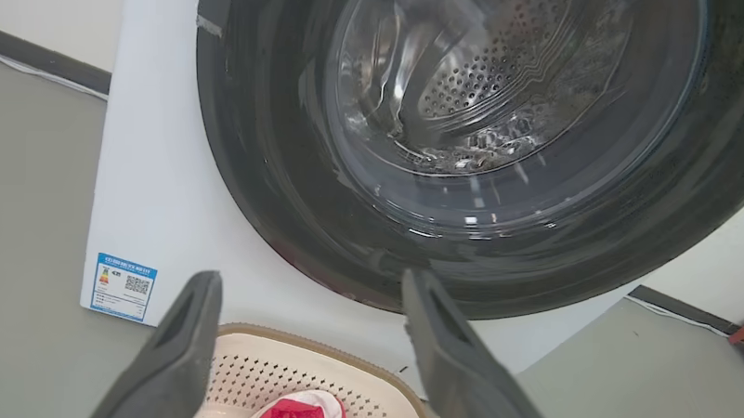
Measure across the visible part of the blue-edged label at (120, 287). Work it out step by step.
Real size ≈ 7.0 cm
Opposite edges: (94, 280), (150, 296)
Size in the image = sqrt((150 - 94)^2 + (296 - 280)^2) = 58 px
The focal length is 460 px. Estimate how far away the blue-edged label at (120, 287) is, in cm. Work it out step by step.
Distance from the camera = focal length * real size / size in the image = 460 * 7.0 / 58 = 55.5 cm
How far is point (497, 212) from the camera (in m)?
0.47
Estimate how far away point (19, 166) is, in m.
0.75
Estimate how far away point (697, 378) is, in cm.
118.9
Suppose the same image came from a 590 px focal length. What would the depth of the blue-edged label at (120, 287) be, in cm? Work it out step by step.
Distance from the camera = focal length * real size / size in the image = 590 * 7.0 / 58 = 71.2 cm
